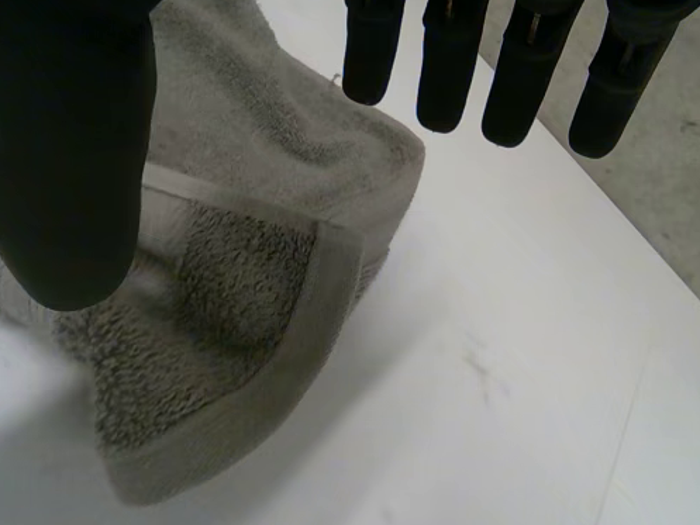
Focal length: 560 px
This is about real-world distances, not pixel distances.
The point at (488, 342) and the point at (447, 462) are 9.5 centimetres apart.
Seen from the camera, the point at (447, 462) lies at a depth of 27.4 centimetres.
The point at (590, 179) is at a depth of 62.2 centimetres.
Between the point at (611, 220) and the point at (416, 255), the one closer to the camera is the point at (416, 255).
